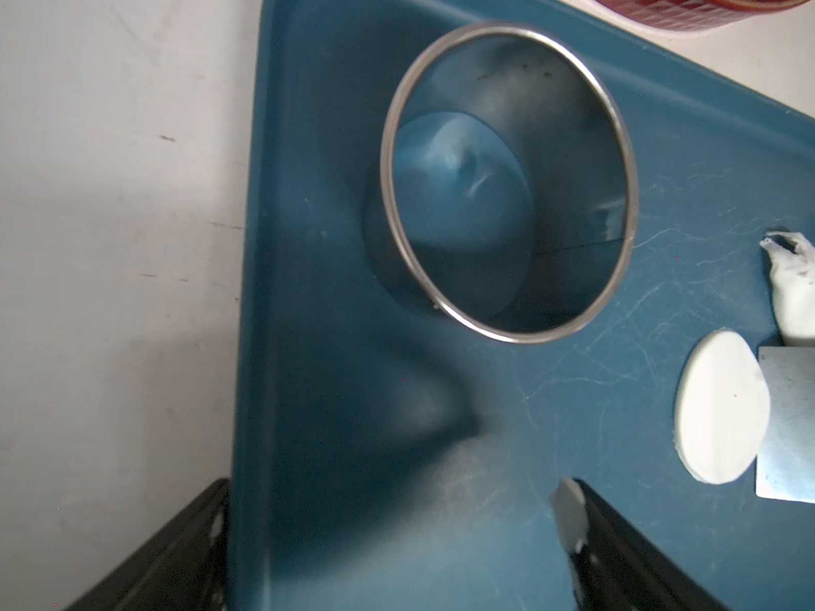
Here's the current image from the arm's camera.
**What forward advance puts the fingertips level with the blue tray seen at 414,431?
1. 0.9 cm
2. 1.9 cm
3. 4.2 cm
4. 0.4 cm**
2. 1.9 cm

